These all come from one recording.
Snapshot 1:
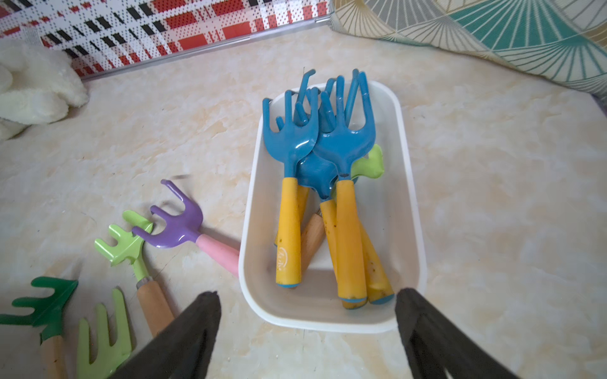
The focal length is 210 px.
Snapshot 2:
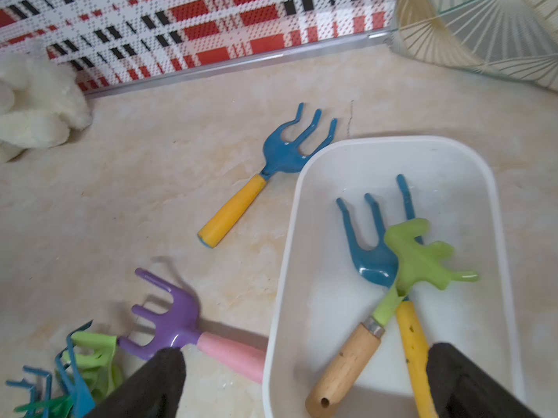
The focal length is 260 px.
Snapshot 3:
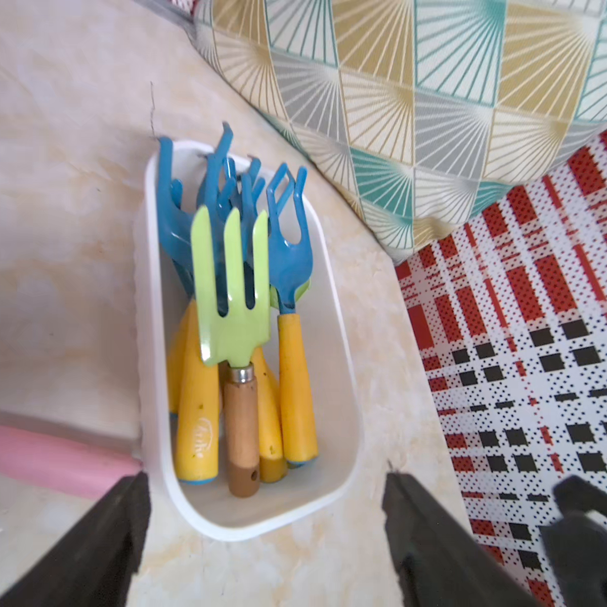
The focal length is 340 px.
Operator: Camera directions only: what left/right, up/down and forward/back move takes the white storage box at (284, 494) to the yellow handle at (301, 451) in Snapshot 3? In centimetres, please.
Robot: 1.3 cm right, 2.6 cm up and 0.5 cm forward
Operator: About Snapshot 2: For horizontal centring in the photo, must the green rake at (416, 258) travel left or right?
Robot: left
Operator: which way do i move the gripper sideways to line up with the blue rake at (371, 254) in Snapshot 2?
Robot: right
